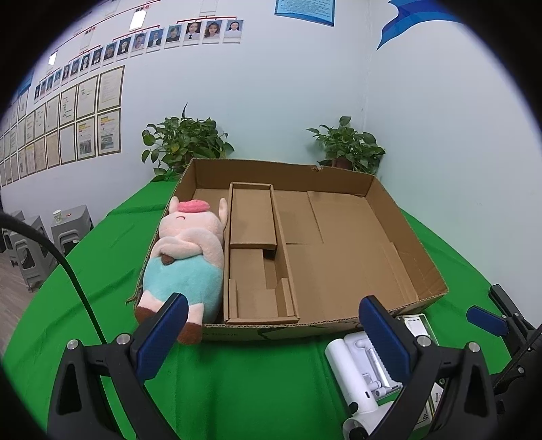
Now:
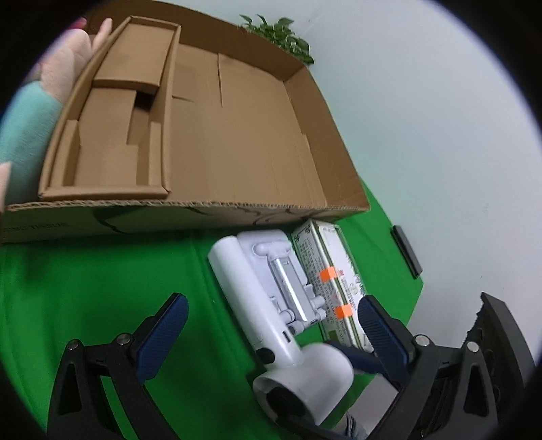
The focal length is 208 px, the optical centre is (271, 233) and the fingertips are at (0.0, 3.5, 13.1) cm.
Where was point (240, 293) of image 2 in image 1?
[342, 372]
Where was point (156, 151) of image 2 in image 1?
[288, 296]
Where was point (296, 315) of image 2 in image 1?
[382, 383]
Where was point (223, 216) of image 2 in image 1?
[332, 327]
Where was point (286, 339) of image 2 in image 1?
[366, 396]
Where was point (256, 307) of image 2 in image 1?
[352, 379]
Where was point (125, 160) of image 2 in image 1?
[268, 299]
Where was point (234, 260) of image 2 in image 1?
[340, 352]
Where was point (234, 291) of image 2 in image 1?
[339, 372]
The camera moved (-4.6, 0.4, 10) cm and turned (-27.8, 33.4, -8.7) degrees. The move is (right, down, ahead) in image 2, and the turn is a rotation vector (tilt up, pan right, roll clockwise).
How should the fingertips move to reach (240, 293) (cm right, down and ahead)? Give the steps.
Match in image 1: (342, 372)
Lens distortion: too large to triangulate
Depth ≈ 15.2 cm
Right of the camera ≈ -2.4 cm
Down from the camera ≈ 4.6 cm
From the fingertips = (right, down, depth) - fingertips = (-2.4, 4.6, 15.2) - (0.0, 3.5, 13.1) = (-2.4, 1.1, 2.1) cm
Between the fingers? no
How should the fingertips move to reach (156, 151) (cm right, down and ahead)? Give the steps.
Match in image 1: (288, 296)
Lens distortion: too large to triangulate
Depth ≈ 11.1 cm
Right of the camera ≈ -7.4 cm
Down from the camera ≈ -5.2 cm
From the fingertips = (right, down, depth) - fingertips = (-7.4, -5.2, 11.1) - (0.0, 3.5, 13.1) = (-7.4, -8.7, -2.0) cm
Between the fingers? no
